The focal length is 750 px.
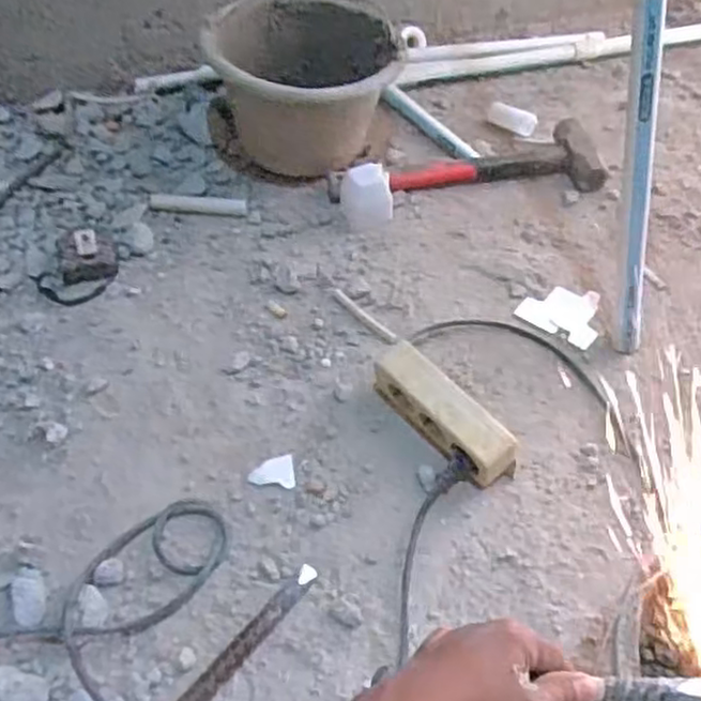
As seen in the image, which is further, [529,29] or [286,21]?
[529,29]

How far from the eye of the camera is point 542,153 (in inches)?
40.00

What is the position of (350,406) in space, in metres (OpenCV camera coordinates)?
(0.000, 0.057, 0.775)

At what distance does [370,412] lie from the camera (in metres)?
0.770

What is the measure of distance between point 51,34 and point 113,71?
0.094 metres

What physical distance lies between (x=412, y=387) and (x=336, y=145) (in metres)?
0.421

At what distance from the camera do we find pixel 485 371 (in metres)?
0.811

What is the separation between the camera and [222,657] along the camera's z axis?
2.004 ft

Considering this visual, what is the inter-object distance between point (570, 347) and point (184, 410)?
425 mm

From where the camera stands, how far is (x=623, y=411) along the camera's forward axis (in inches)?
30.28

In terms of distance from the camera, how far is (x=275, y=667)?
0.617m

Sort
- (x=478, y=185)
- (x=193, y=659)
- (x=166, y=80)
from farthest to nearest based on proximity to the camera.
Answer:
(x=166, y=80)
(x=478, y=185)
(x=193, y=659)

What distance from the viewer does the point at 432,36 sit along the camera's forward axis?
48.82 inches

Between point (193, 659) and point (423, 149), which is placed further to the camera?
point (423, 149)

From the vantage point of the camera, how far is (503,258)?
924mm

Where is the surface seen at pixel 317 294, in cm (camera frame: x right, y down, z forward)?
(-3.9, -6.5, 87.3)

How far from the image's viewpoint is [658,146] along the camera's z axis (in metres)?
1.074

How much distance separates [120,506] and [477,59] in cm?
92.0

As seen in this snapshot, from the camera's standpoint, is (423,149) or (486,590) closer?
(486,590)

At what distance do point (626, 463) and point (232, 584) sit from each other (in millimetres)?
389

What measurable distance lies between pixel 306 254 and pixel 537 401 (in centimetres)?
33.2

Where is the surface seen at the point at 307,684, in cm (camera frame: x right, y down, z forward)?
(-3.4, 26.9, 60.9)

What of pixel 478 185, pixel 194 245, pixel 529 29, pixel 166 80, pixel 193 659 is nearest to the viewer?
pixel 193 659
